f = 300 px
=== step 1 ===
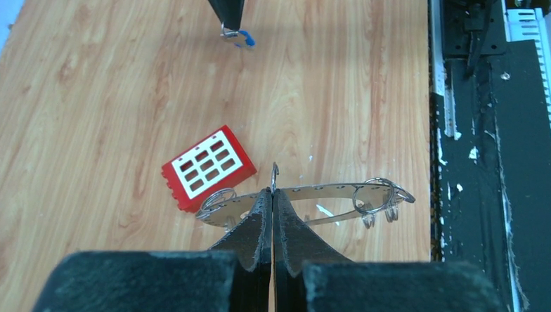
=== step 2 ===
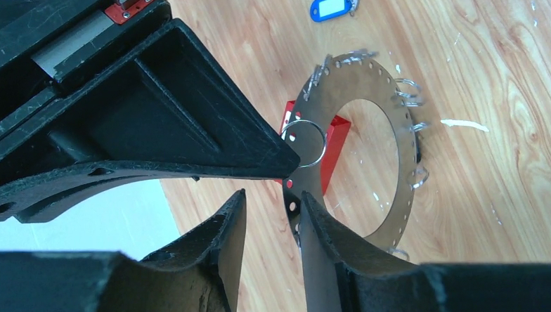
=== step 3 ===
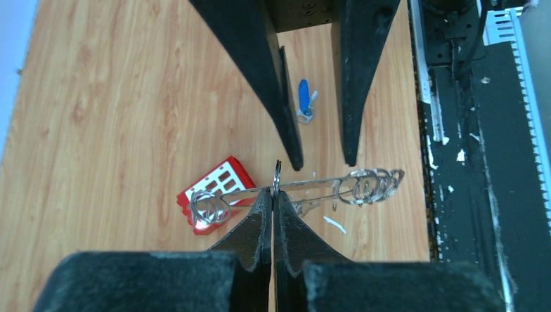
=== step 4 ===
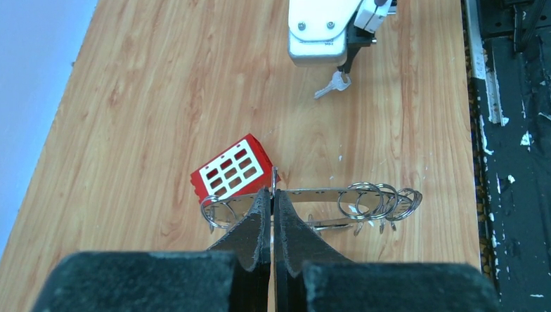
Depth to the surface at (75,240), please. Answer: The camera is 469 mm from the surface at (75,240).
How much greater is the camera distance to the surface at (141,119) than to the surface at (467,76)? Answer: Estimated 164 mm.
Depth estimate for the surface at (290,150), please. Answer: It's 390 mm away.
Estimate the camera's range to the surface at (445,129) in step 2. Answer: About 250 mm from the camera.
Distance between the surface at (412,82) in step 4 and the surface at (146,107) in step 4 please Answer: 410 mm
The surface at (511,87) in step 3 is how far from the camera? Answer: I'd say 382 mm.
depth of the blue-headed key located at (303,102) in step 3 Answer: Roughly 437 mm.
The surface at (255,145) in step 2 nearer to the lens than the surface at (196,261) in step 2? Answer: Nope
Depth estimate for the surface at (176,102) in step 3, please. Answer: The surface at (176,102) in step 3 sits about 493 mm away.
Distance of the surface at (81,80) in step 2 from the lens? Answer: Estimated at 107 mm.
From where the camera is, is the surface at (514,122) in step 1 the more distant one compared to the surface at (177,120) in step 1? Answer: Nope
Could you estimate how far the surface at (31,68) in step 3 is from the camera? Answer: About 589 mm from the camera.
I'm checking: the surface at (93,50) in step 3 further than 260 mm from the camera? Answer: Yep
